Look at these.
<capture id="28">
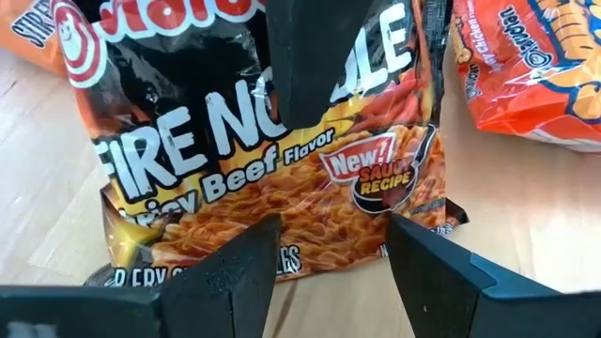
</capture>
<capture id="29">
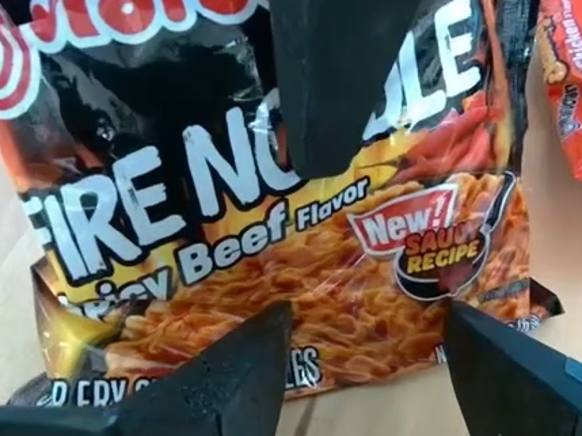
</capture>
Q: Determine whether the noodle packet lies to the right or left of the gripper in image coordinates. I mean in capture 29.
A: Left
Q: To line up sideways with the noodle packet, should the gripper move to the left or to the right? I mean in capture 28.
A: Left
